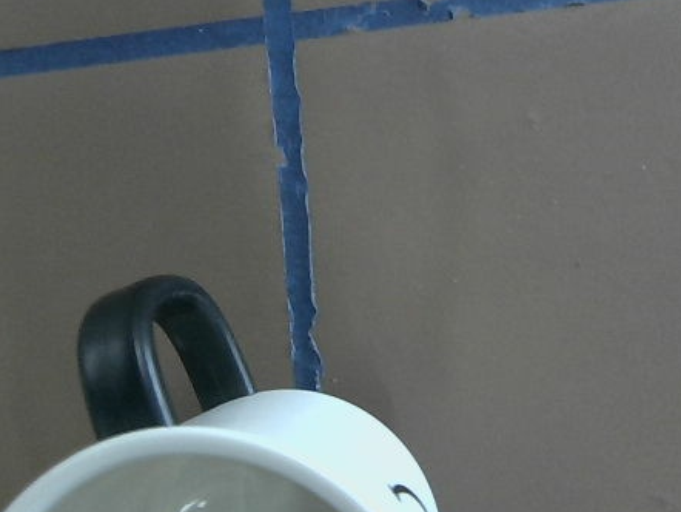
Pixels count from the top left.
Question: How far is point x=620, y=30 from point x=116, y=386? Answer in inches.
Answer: 7.3 in

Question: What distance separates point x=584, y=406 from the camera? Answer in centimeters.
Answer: 22.4 cm

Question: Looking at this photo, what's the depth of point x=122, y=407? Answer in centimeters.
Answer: 13.7 cm

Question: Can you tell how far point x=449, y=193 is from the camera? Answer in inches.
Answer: 9.0 in

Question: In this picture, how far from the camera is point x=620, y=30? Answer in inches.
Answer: 8.8 in

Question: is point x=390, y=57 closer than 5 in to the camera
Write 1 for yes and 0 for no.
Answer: 0

